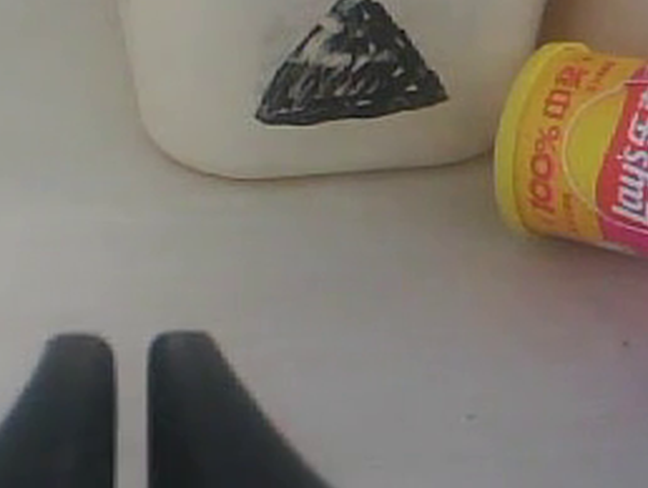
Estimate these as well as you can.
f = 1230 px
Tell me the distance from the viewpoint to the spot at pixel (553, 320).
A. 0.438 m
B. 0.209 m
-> A
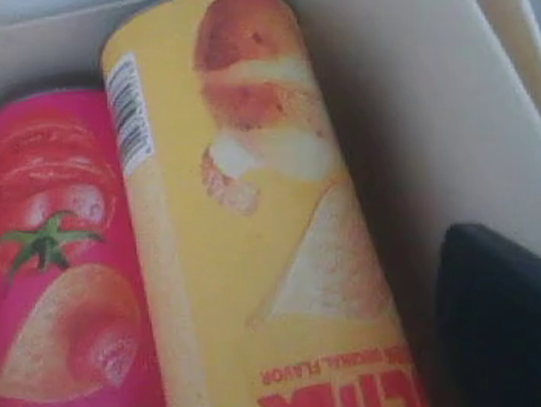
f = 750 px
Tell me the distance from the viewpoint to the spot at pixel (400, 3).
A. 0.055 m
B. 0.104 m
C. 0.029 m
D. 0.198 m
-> D
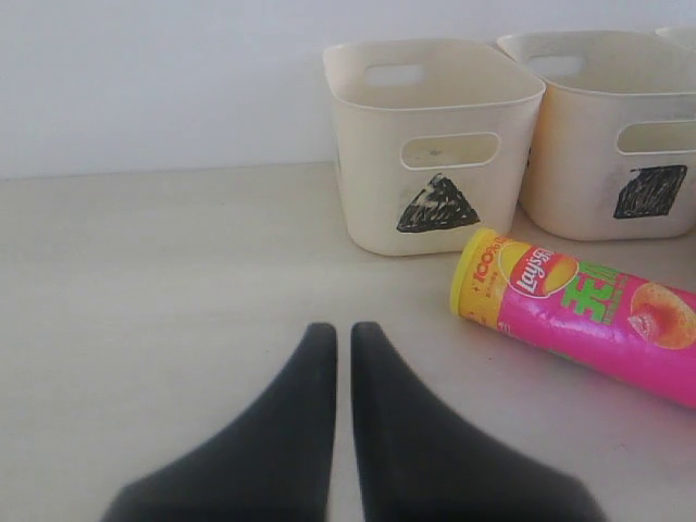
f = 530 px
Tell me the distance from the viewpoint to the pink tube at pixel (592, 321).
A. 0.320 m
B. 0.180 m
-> A
